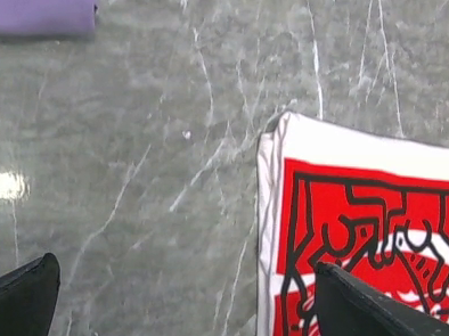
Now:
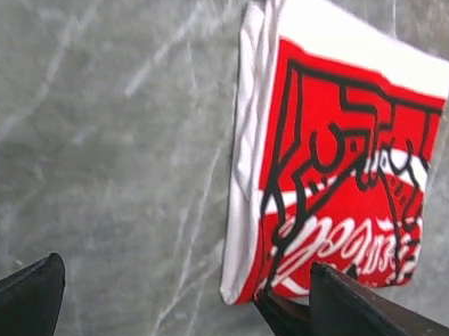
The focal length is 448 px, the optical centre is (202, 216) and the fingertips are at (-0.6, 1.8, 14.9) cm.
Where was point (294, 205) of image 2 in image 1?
[313, 284]
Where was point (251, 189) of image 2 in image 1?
[271, 274]
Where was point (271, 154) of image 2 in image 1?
[286, 245]
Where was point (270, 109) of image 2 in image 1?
[282, 211]
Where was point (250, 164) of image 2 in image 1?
[269, 254]
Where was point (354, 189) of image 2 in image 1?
[369, 268]
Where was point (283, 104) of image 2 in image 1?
[293, 206]
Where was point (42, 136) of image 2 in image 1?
[111, 245]
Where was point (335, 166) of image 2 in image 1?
[348, 250]
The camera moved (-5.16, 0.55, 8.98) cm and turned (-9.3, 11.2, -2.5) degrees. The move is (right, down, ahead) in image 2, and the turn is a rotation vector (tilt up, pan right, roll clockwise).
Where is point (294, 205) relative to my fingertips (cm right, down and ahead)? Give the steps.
Same point in image 1: (313, 284)
Lens distortion: small
Without the rotation = (313, 284) rotated by (9.3, -11.2, 2.5) degrees = (221, 212)
Disparity in x = 221 - 294 = -73 px
Pixels from centre = 221 - 202 = 19 px
Depth = (focal length * move right - pixels from centre * move ahead) / disparity = (448 * (-5.16) - 19 * 8.98) / (-73) = (-2311.68 - 170.62) / (-73) = -2482.3 / (-73) = 34.0 cm
Right of the camera = (x - centre x) * depth / focal length = (294 - 202) * 34.0 / 448 = 7.0 cm
Down from the camera = (y - centre y) * depth / focal length = (205 - 216) * 34.0 / 448 = -0.8 cm
From the fingertips = (right, down, depth) - fingertips = (7.0, -0.8, 34.0) - (-0.6, 1.8, 14.9) = (7.6, -2.6, 19.1) cm
Would closing now pinch that exact spot? no
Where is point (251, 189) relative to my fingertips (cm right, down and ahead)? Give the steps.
Same point in image 1: (271, 274)
Lens distortion: small
Without the rotation = (271, 274) rotated by (9.3, -11.2, 2.5) degrees = (182, 202)
Disparity in x = 182 - 251 = -69 px
Pixels from centre = 182 - 202 = -20 px
Depth = (focal length * move right - pixels from centre * move ahead) / disparity = (448 * (-5.16) - (-20) * 8.98) / (-69) = (-2311.68 - (-179.6)) / (-69) = -2132.08 / (-69) = 30.9 cm
Right of the camera = (x - centre x) * depth / focal length = (251 - 202) * 30.9 / 448 = 3.4 cm
Down from the camera = (y - centre y) * depth / focal length = (189 - 216) * 30.9 / 448 = -1.9 cm
From the fingertips = (right, down, depth) - fingertips = (3.4, -1.9, 30.9) - (-0.6, 1.8, 14.9) = (4.0, -3.7, 16.0) cm
Would closing now pinch that exact spot? no
